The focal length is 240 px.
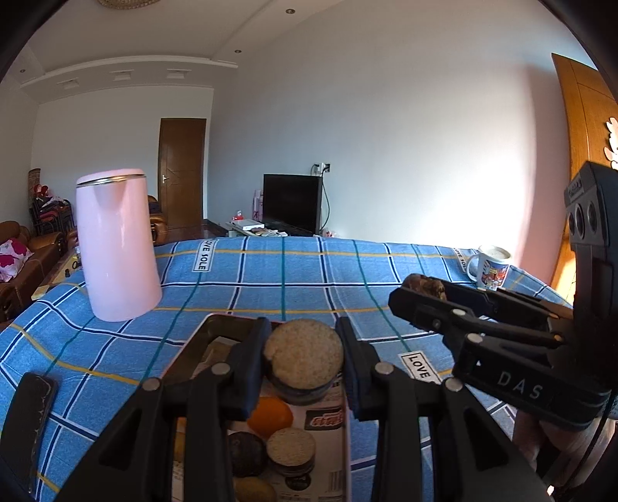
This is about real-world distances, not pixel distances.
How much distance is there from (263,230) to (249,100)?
1.856 meters

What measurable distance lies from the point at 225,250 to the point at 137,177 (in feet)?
0.746

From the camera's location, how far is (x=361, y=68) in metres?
1.240

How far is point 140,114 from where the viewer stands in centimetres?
261.8

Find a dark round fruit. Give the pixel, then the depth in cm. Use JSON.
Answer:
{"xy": [245, 452], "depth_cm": 11.9}

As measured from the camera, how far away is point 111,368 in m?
0.179

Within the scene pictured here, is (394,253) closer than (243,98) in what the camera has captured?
Yes

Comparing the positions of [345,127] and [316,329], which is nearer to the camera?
[316,329]

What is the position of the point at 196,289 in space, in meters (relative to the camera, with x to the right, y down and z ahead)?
(-0.183, 0.043, 0.377)

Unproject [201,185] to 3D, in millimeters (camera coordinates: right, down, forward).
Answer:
(-1875, -1471, 3936)

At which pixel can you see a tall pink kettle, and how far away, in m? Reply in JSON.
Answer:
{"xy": [116, 247], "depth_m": 0.247}

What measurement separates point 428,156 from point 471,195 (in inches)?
13.13

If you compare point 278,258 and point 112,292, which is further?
point 278,258

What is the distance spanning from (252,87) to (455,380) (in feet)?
10.847

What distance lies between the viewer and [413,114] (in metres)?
1.098

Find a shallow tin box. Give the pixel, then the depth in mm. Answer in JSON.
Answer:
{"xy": [216, 328], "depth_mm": 246}

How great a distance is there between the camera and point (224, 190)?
3.344 metres

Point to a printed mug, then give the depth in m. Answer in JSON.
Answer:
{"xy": [491, 268], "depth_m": 0.412}

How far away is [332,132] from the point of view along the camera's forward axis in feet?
5.282

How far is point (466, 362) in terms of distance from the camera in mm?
69

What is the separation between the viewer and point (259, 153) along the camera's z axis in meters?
2.439
